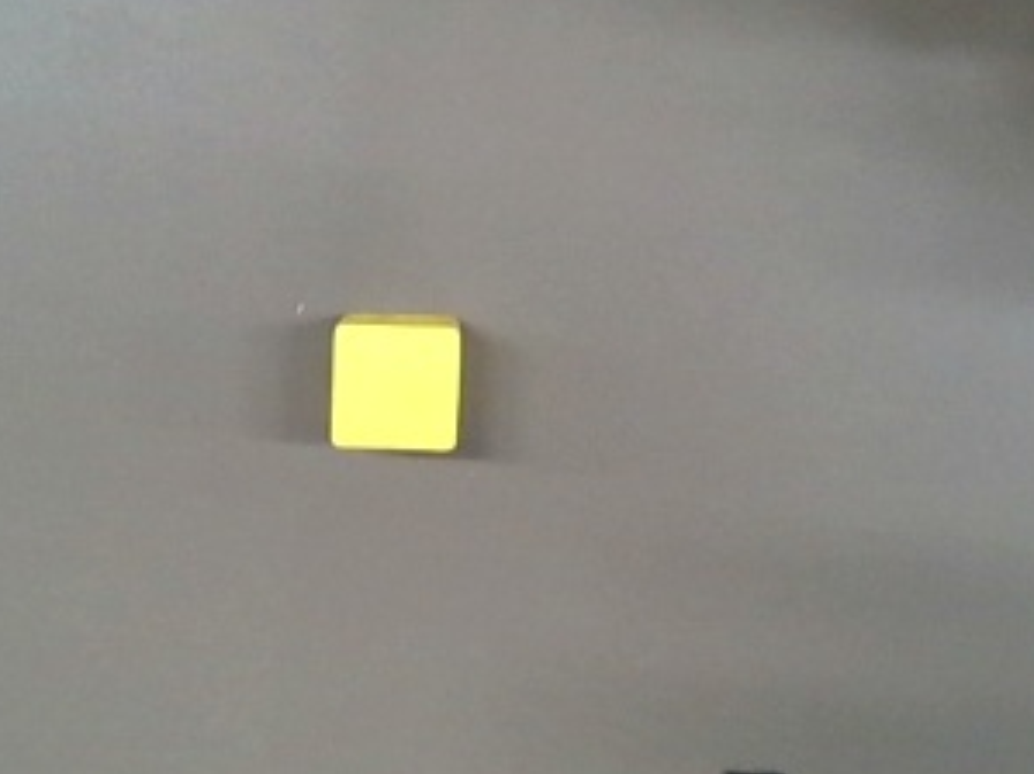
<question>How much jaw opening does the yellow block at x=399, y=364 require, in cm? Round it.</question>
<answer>Probably around 5 cm.</answer>
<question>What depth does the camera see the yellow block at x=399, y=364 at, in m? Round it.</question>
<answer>Maybe 0.53 m.</answer>
